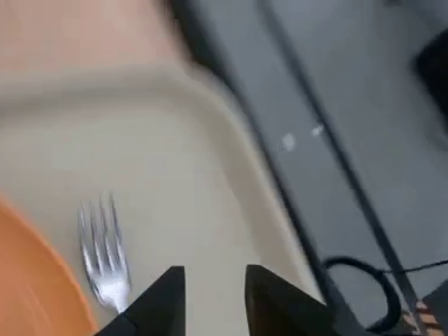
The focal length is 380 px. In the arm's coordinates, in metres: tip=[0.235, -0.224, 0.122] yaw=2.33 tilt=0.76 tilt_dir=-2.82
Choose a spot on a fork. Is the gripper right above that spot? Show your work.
Fork: at (102, 256)
Where the gripper would land: (116, 307)
Error right in the picture ≈ -0.010 m
Error up in the picture ≈ 0.029 m
Picture right, in the arm's axes = (cos(yaw), sin(yaw)) = (cos(2.33), sin(2.33)) = (-0.688, 0.725)
Picture up, in the arm's axes = (-sin(yaw), cos(yaw)) = (-0.725, -0.688)
Move = error right × picture right + error up × picture up = -0.010 × (-0.688, 0.725) + 0.029 × (-0.725, -0.688) = (-0.014, -0.027) m
Target = tip + move = (0.235, -0.224) + (-0.014, -0.027) = (0.221, -0.251) m
Length of the move = √((-0.014)² + (-0.027)²) = 0.030 m
Lined up (within 0.02 m)? 0.030 ≥ 0.02, so no
